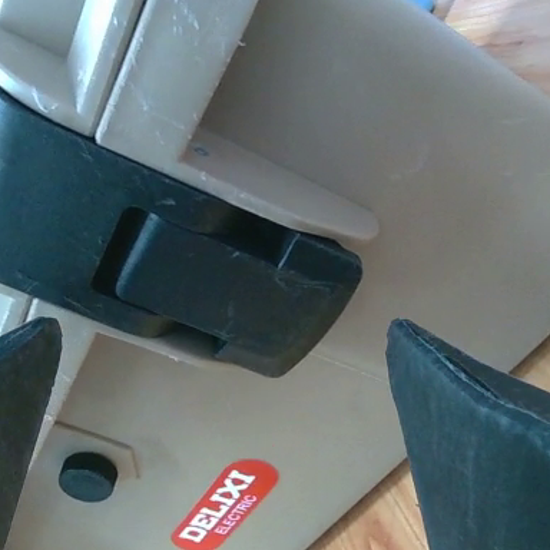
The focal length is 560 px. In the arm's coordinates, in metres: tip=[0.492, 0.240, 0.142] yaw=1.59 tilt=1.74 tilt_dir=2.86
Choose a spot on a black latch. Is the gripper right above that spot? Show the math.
Black latch: at (59, 219)
Spot straight below the gripper: (220, 333)
Offset right in the image ~ 0.008 m, ignoring height (the point only appears left of the landing spot because of the viewpoint)
Offset up in the image ~ 0.004 m
Image right, in the arm's axes = (cos(yaw), sin(yaw)) = (cos(1.59), sin(1.59)) = (-0.019, 1.000)
Image up, in the arm's axes = (-sin(yaw), cos(yaw)) = (-1.000, -0.019)
Move = offset right * image right + offset up * image up = 0.008 * (-0.019, 1.000) + 0.004 * (-1.000, -0.019) = (-0.004, 0.008) m
Target = tip + move = (0.492, 0.240) + (-0.004, 0.008) = (0.488, 0.248) m
Length of the move = sqrt((-0.004)**2 + 0.008**2) = 0.009 m
Lined up (within 0.02 m)? 0.009 < 0.02, so yes
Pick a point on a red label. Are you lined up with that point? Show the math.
Red label: at (244, 484)
Spot straight below the gripper: (220, 333)
Offset right in the image ~ -0.098 m, ignoring height (the point only appears right of the landing spot because of the viewpoint)
Offset up in the image ~ 0.043 m, ignoring height (the point only appears below the landing spot because of the viewpoint)
Image right, in the arm's axes = (cos(yaw), sin(yaw)) = (cos(1.59), sin(1.59)) = (-0.019, 1.000)
Image up, in the arm's axes = (-sin(yaw), cos(yaw)) = (-1.000, -0.019)
Move = offset right * image right + offset up * image up = -0.098 * (-0.019, 1.000) + 0.043 * (-1.000, -0.019) = (-0.041, -0.099) m
Target = tip + move = (0.492, 0.240) + (-0.041, -0.099) = (0.451, 0.141) m
Length of the move = sqrt((-0.041)**2 + (-0.099)**2) = 0.107 m
Lined up (within 0.02 m)? 0.107 >= 0.02, so no
